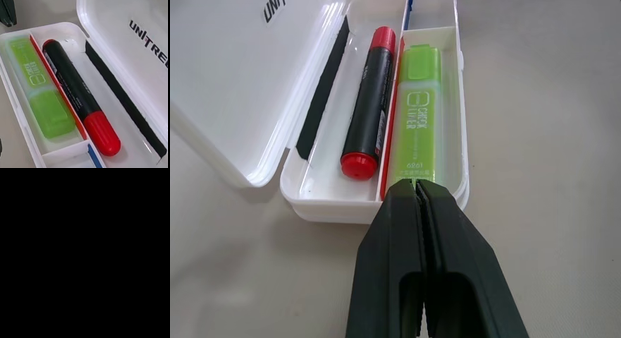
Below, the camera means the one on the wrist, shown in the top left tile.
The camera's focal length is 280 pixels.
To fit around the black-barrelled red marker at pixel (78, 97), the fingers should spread 0.02 m.
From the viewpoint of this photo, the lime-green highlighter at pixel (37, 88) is 0.24 m away.
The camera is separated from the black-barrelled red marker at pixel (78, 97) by 0.23 m.
